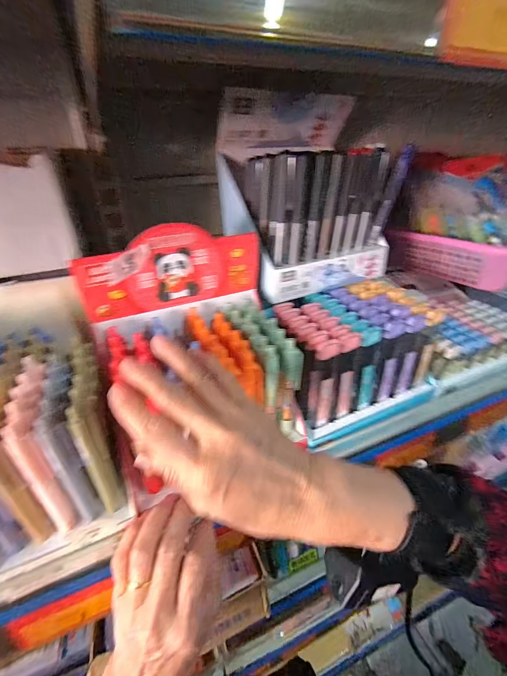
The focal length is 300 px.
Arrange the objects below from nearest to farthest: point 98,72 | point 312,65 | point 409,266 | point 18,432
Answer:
point 18,432 → point 98,72 → point 312,65 → point 409,266

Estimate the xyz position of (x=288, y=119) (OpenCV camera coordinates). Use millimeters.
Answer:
(41, -253, 348)

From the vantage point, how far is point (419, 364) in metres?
0.337

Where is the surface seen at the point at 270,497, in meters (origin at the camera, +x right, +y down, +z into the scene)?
(0.010, 0.091, 0.172)

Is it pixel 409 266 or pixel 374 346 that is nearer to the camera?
pixel 374 346

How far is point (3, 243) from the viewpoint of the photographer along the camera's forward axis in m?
0.253

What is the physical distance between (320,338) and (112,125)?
0.301 m

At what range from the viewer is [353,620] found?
906 mm

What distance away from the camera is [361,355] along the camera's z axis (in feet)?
0.942

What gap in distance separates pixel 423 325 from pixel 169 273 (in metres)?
0.249

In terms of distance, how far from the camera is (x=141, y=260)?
25.0 centimetres

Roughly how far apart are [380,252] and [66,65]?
35.4 cm

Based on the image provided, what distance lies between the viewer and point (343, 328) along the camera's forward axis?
11.14 inches

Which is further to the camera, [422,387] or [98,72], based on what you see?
[422,387]

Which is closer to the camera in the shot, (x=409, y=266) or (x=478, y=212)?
(x=478, y=212)

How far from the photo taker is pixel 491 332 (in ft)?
1.225

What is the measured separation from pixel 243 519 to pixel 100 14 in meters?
0.408

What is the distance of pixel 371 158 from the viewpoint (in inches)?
11.53

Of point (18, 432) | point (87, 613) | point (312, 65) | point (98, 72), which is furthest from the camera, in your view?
point (312, 65)

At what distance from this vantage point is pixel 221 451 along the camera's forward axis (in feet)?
0.544

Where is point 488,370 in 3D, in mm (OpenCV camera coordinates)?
(311, 43, 397)

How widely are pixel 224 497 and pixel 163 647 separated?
0.120m

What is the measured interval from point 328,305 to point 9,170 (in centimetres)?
30.1
